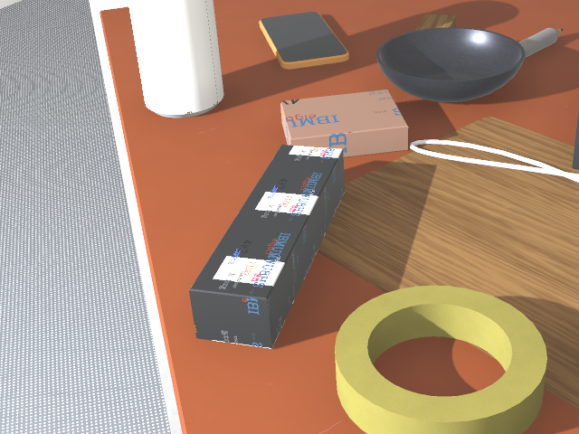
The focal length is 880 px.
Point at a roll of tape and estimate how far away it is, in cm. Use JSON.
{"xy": [441, 320], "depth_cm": 50.8}
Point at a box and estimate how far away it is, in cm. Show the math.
Pixel: (346, 123)
Endpoints: (284, 132), (403, 119)
Apparent size = sqrt((403 - 284)^2 + (132 - 119)^2) = 120 px
Real size: about 9.7 cm
Depth = focal length * real size / apparent size = 880 * 9.7 / 120 = 71.1 cm
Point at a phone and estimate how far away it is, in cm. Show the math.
Pixel: (303, 41)
Endpoints: (269, 45), (336, 35)
Apparent size = sqrt((336 - 269)^2 + (45 - 35)^2) = 68 px
Real size: about 7.1 cm
Depth = focal length * real size / apparent size = 880 * 7.1 / 68 = 91.9 cm
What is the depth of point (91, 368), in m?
1.90
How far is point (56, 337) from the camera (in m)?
2.00
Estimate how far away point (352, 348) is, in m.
0.47
